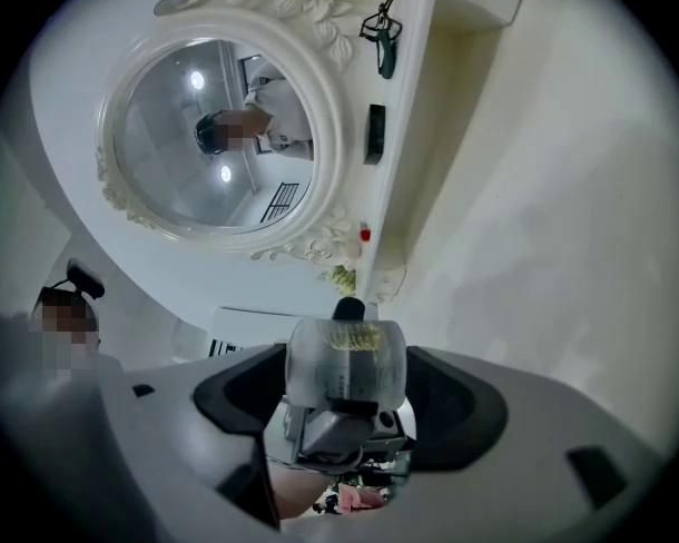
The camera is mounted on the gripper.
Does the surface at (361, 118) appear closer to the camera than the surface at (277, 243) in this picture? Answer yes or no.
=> yes
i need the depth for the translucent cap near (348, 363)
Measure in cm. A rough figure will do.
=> The range from the camera to the translucent cap near (348, 363) is 8 centimetres.
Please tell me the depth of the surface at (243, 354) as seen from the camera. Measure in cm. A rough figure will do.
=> From the viewpoint of this photo, the surface at (243, 354) is 7 centimetres away.
